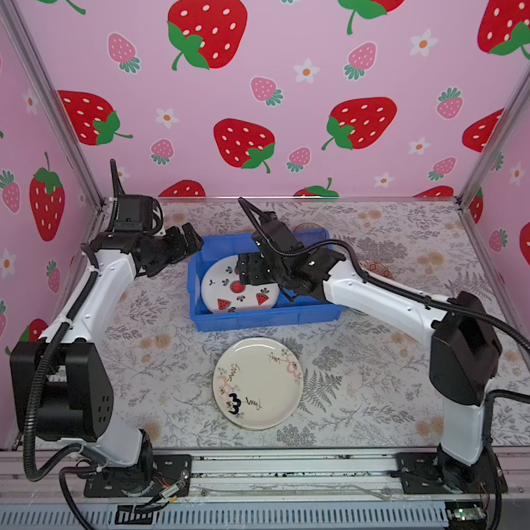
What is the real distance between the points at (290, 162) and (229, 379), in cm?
65.0
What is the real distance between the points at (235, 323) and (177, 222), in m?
0.41
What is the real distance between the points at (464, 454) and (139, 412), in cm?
63.2
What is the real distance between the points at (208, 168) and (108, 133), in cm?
30.0
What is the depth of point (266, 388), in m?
0.85
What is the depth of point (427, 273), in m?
1.07
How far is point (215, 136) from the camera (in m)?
1.10
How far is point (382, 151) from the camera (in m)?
1.14
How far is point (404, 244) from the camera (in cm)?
113.5
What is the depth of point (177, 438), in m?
0.81
